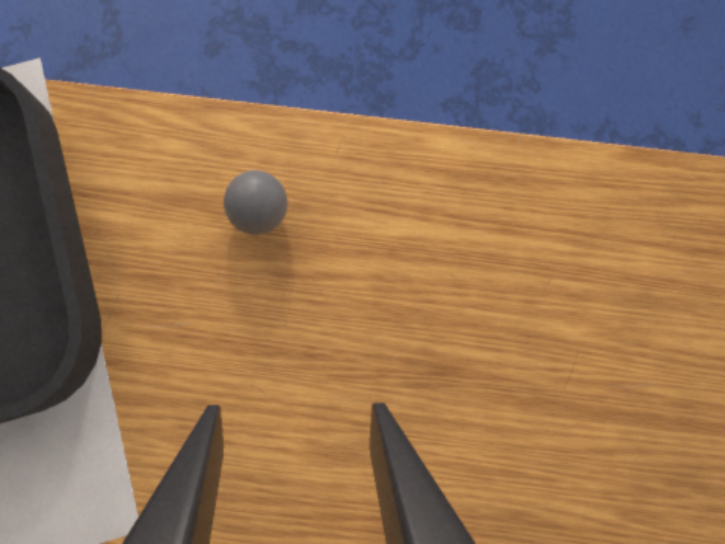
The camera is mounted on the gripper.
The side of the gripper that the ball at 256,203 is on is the left.
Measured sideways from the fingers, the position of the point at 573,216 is 19.5 cm right.
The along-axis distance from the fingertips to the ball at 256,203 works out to 23.4 cm.
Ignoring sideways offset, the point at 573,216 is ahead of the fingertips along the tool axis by 26.3 cm.
